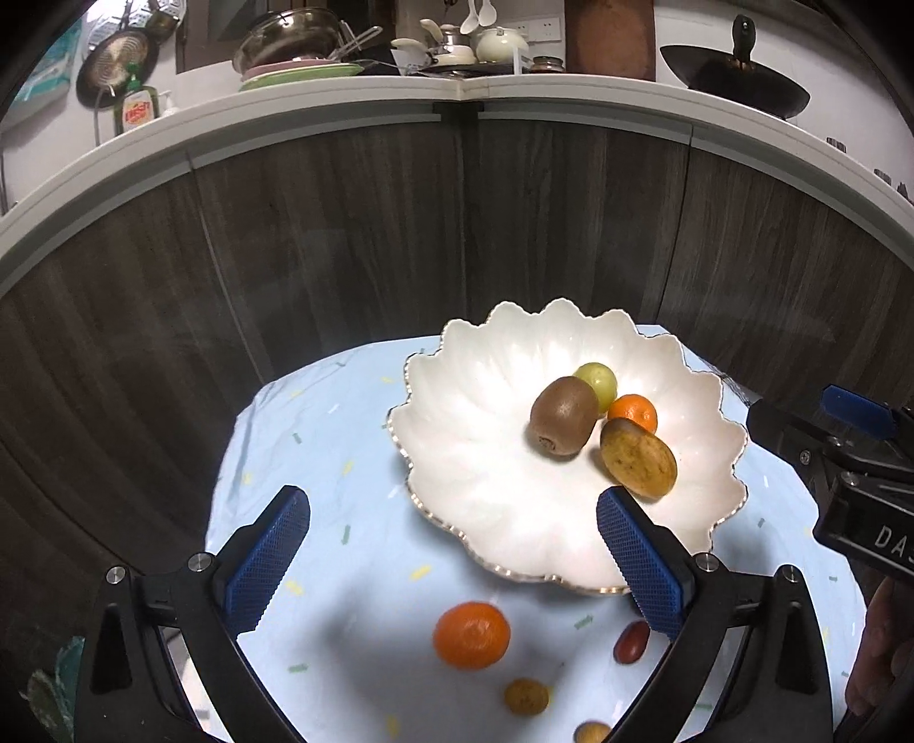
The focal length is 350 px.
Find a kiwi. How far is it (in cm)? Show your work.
Location: (566, 408)
Endpoints: (546, 451), (581, 380)
Size in pixels = √((581 − 546)² + (451 − 380)²) = 79 px
Physical size ≈ 6.4 cm
Depth = focal length × physical size / size in pixels = 350 × 6.4 / 79 = 28.4 cm
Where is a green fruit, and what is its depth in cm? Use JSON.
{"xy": [598, 375], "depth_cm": 29.5}
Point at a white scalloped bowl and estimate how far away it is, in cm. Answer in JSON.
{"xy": [521, 509], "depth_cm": 25.1}
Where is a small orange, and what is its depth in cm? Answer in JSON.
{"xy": [471, 638], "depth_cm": 16.1}
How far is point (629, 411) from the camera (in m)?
0.270
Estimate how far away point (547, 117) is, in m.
0.392
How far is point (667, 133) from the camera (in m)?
0.296
